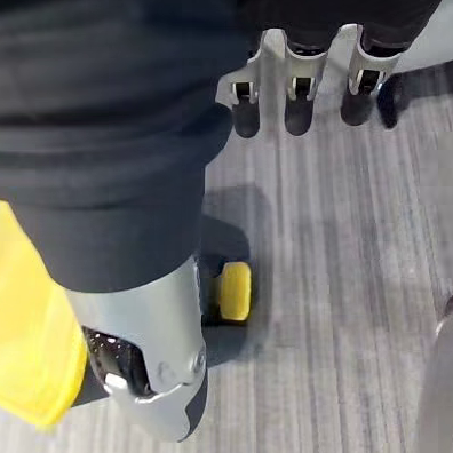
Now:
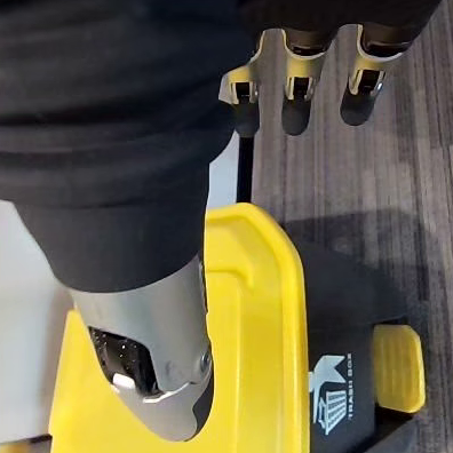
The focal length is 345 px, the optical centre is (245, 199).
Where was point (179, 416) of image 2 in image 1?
on the gripper
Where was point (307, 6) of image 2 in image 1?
on the gripper
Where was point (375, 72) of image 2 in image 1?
on the gripper
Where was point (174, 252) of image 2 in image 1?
on the gripper
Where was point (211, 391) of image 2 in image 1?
on the gripper
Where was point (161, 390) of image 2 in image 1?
on the gripper
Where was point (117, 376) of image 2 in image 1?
on the gripper
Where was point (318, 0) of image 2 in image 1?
on the gripper
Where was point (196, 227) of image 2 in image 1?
on the gripper
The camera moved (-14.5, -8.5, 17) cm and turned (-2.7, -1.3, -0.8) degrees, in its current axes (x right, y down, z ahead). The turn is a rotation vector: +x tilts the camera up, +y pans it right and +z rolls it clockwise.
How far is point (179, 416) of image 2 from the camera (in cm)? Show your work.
Match in image 1: it moves with the camera, so can't triangulate
Depth ≈ 8.1 cm
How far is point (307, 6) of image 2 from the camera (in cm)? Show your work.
Match in image 1: it moves with the camera, so can't triangulate
Depth ≈ 8.2 cm
